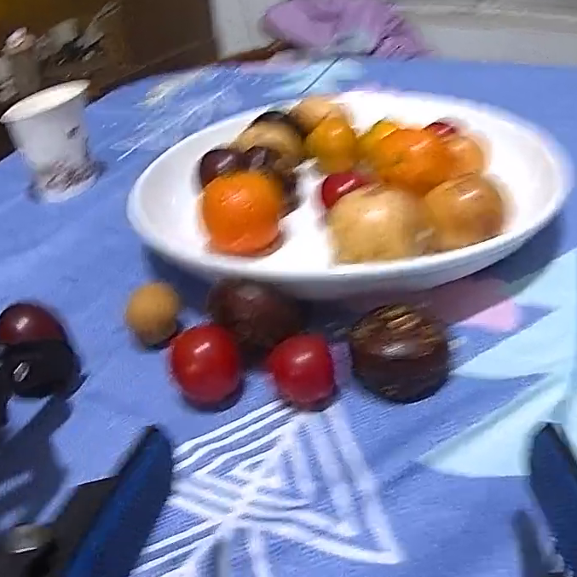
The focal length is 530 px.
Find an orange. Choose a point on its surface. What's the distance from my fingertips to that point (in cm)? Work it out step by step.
Where the fingertips would meet: at (358, 436), depth ≈ 12.9 cm
Orange: at (239, 208), depth ≈ 25.4 cm
Ahead = object depth - fingertip depth = 25.4 - 12.9 = 12.5 cm
Right of the fingertips ≈ -5.8 cm
Down from the fingertips ≈ -7.8 cm
Straight-line distance = √(ahead² + right² + down²) = √(12.5² + (-5.8)² + (-7.8)²) = 15.8 cm
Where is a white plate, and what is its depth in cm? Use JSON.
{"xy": [527, 158], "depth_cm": 31.1}
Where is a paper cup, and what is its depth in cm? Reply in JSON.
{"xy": [44, 124], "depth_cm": 33.7}
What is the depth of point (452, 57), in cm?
132.3
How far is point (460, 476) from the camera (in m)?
0.168
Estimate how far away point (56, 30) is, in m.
1.408
